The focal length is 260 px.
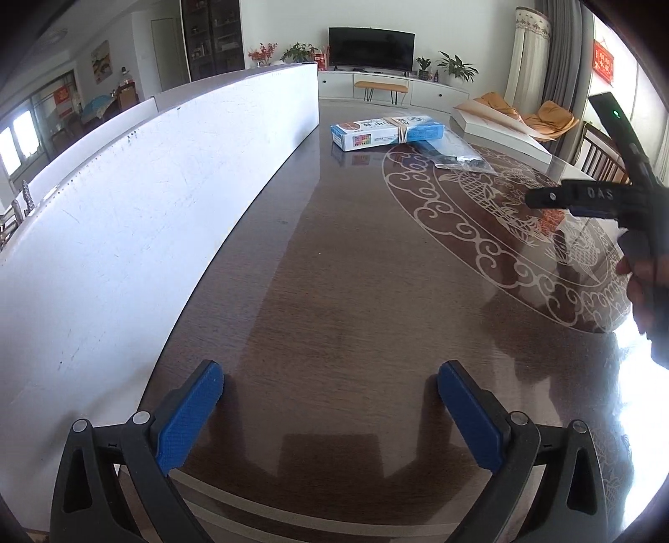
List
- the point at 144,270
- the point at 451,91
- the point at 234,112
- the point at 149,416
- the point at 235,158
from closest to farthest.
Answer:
1. the point at 149,416
2. the point at 144,270
3. the point at 234,112
4. the point at 235,158
5. the point at 451,91

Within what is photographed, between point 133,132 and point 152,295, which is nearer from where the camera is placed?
point 133,132

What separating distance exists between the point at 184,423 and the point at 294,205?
171 millimetres

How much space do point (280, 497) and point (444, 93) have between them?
297.3cm

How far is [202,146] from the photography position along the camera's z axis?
11.8cm

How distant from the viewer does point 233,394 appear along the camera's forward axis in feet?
0.36

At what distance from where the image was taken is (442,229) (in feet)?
0.59

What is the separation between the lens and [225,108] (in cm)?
12.4

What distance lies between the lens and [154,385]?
0.357ft

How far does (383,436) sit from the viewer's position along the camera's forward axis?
9.8 cm

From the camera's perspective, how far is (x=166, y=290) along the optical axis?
0.12m

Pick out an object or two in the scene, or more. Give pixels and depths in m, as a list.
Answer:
- bag [453,153]: 0.249 m
- box [386,132]: 0.251 m
- long white board [146,217]: 0.094 m

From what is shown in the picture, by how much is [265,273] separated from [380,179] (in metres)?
0.14

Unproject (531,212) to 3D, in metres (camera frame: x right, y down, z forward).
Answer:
(0.220, -0.084, 0.204)

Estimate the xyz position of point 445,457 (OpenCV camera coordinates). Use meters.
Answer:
(0.053, 0.075, 0.089)

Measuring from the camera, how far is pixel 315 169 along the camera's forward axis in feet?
0.77

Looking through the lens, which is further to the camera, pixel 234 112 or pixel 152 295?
pixel 234 112

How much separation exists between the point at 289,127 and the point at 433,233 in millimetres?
186
